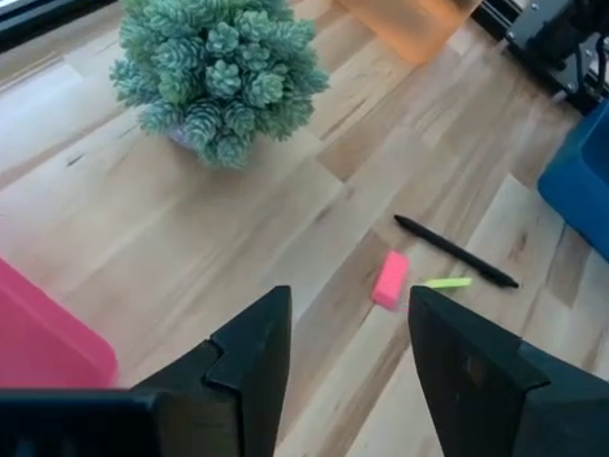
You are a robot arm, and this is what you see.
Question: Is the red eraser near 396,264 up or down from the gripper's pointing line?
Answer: Down.

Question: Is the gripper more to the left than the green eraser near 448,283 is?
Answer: Yes.

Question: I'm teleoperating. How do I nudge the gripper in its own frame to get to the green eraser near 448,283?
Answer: Right 10.5 centimetres, down 11.6 centimetres and forward 24.6 centimetres.

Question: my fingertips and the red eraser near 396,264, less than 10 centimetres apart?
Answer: No.

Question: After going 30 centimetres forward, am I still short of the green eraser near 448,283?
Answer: No.

